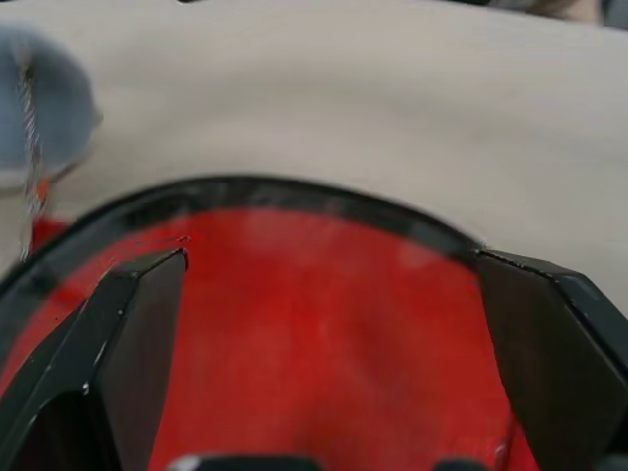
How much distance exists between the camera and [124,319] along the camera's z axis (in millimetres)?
67

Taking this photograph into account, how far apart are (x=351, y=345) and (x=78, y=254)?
12.7 cm

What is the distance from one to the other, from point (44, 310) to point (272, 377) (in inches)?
3.77

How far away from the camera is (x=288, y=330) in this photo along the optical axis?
0.666ft

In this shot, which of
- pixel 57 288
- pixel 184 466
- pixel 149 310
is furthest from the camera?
pixel 57 288

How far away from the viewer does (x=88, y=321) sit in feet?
0.22

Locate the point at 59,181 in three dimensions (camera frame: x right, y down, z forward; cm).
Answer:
(-14.2, -3.0, 26.0)

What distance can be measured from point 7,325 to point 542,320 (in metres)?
0.18

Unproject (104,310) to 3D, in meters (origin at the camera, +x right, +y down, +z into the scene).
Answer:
(-0.030, 0.011, 0.069)

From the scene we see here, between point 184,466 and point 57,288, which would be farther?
point 57,288

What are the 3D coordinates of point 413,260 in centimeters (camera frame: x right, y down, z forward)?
(4.7, 1.2, 23.2)

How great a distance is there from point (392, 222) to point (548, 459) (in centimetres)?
17.4

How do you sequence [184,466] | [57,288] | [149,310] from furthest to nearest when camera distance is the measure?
[57,288]
[149,310]
[184,466]

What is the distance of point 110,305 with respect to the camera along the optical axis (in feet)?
0.23

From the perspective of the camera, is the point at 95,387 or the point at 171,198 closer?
the point at 95,387

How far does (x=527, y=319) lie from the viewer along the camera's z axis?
0.08m

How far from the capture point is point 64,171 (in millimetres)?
264

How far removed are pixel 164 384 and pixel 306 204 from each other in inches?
6.86

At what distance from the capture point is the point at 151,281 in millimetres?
81

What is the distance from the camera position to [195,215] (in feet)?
0.78

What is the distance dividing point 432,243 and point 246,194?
0.10 meters

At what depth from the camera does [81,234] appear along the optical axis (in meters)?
0.22
